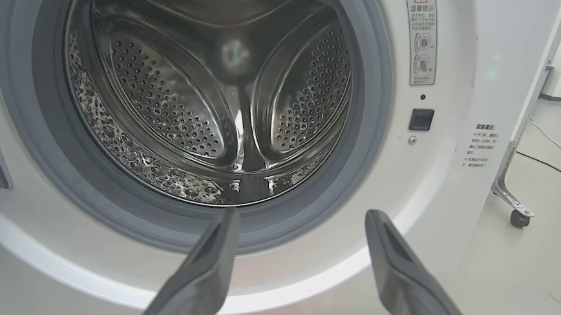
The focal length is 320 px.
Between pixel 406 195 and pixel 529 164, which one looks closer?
pixel 406 195

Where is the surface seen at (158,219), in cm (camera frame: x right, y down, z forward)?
(-12.8, 6.6, 34.1)

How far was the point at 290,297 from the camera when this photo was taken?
1.236ft

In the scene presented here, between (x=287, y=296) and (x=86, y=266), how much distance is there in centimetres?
22.7

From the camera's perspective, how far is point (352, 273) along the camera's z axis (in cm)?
36.6

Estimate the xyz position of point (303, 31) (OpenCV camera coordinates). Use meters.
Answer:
(0.043, -0.226, 0.593)

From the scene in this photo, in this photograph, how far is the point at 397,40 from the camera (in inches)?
10.67

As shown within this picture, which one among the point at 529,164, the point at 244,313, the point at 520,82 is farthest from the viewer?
the point at 529,164

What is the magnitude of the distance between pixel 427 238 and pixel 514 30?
0.729 feet

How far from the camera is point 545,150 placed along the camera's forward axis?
5.157 feet

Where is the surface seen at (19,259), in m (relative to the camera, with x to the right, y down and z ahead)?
(-0.265, 0.103, 0.328)

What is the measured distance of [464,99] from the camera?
10.99 inches

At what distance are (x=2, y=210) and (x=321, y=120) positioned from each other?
0.515 metres

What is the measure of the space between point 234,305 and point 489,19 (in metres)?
0.392

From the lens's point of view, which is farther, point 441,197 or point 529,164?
point 529,164

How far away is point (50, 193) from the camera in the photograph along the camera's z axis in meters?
0.319

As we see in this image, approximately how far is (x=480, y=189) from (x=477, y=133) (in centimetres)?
6.9

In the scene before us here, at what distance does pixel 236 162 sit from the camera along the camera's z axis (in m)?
0.695

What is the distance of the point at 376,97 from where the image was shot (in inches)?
11.27

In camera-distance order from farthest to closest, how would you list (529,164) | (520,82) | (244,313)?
(529,164)
(244,313)
(520,82)

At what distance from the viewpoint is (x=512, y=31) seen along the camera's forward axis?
0.839 ft

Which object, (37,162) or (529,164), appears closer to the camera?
(37,162)

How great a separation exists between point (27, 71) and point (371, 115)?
29.0 centimetres
